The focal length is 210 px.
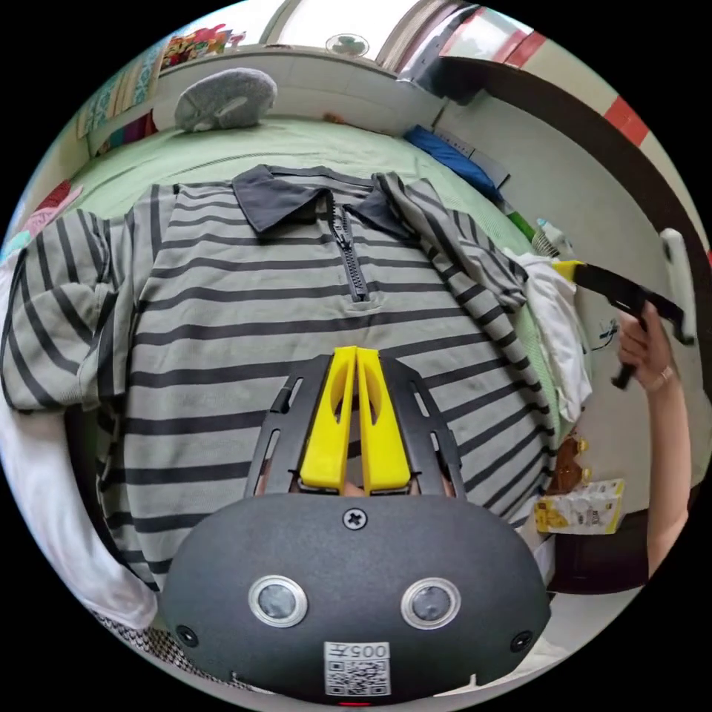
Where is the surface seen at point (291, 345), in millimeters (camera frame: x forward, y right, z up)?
(176, -58, 12)

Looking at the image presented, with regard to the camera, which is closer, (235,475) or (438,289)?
(235,475)

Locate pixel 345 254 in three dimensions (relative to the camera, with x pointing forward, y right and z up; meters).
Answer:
(0.234, -0.015, 0.128)

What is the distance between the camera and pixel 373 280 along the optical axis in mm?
227

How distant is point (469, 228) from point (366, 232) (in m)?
0.28

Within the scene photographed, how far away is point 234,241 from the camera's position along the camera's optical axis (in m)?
0.19

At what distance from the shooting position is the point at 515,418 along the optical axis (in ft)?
0.74

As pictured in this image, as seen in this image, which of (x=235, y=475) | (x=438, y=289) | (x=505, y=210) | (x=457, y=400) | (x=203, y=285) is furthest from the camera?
(x=505, y=210)

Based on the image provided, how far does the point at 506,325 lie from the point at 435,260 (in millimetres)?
135

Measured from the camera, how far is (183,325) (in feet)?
0.49

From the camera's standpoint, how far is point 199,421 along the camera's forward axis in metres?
0.13

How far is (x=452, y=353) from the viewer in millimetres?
231

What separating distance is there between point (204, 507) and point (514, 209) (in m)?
1.61

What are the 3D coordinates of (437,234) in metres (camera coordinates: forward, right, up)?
(0.247, 0.111, 0.174)

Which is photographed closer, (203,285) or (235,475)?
(235,475)

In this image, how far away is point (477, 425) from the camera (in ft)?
0.69

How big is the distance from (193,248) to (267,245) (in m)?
0.09

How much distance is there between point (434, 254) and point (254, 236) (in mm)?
241

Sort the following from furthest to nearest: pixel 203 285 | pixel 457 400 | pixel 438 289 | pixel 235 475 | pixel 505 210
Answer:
pixel 505 210, pixel 438 289, pixel 457 400, pixel 203 285, pixel 235 475

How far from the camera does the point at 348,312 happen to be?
20.4cm

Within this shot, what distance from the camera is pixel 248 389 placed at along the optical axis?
6.15 inches

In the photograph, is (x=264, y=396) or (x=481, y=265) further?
(x=481, y=265)
